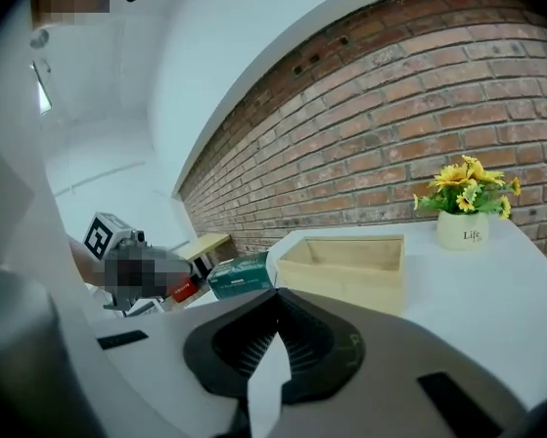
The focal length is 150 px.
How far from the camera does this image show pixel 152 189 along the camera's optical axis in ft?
6.383

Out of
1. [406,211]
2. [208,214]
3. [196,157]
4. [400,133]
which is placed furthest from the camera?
[208,214]

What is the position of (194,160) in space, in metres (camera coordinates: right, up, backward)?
(-0.671, 0.497, -1.133)

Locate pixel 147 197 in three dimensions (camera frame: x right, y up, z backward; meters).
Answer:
(-1.941, 0.336, -1.893)

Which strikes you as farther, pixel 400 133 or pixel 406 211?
pixel 406 211

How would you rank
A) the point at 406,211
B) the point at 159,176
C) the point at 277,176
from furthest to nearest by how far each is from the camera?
the point at 159,176
the point at 277,176
the point at 406,211

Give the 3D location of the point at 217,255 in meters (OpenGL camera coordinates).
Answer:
(-0.697, -0.450, -1.767)

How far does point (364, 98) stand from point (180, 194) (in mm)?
2447

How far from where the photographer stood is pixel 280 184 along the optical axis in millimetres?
687

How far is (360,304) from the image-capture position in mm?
193

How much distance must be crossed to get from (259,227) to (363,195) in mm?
631

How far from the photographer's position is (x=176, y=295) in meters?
1.709

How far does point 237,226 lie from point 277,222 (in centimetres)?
44.8

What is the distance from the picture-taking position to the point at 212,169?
1.080 meters

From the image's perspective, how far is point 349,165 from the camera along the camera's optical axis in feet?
1.466

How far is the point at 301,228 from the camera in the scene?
69.0cm

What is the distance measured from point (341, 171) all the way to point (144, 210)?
8.508 ft

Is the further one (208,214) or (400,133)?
(208,214)

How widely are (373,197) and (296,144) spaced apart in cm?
34.8

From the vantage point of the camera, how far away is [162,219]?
202.8 centimetres

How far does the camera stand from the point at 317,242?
35.1 cm

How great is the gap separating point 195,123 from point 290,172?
68.1 cm

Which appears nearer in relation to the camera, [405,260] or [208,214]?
[405,260]
